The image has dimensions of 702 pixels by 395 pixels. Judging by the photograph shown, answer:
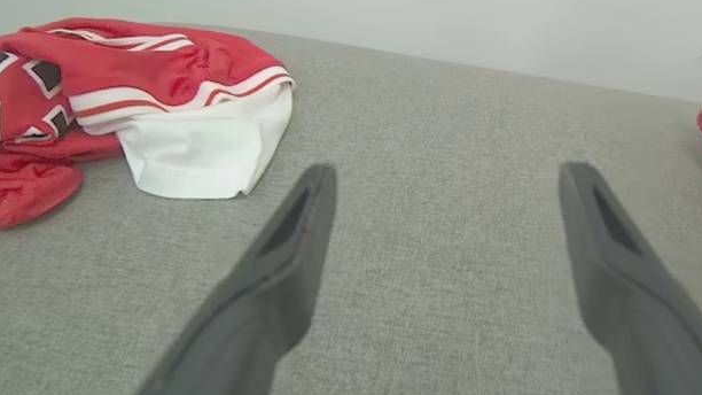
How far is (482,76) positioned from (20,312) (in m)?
0.34

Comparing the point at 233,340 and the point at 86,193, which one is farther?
the point at 86,193

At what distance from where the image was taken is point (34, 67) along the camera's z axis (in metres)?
0.30

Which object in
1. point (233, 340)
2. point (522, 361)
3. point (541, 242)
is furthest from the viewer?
point (541, 242)

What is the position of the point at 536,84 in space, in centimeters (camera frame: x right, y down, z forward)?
(15.4, -9.4, 44.3)

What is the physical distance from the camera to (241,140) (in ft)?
1.02

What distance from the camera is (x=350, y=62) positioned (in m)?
0.46

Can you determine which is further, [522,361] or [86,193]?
[86,193]

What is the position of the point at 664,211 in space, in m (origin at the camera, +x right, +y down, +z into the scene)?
(0.179, 0.009, 0.296)

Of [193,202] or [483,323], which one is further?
[193,202]

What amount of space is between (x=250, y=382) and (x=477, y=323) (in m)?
0.18

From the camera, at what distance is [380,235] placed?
0.28 m

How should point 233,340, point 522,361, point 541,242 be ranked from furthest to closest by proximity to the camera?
point 541,242
point 522,361
point 233,340

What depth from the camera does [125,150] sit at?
0.31m

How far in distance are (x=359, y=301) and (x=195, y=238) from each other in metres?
0.09

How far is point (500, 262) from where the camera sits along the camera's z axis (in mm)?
265

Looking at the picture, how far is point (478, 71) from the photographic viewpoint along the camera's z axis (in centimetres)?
45.5

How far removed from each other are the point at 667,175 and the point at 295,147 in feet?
0.76

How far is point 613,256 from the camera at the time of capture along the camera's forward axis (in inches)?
3.19

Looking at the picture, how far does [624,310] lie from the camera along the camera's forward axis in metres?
0.08

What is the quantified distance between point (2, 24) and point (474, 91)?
0.65 m

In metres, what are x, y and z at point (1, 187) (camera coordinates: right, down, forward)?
(-0.160, -0.005, 0.283)

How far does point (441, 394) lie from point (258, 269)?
153 millimetres
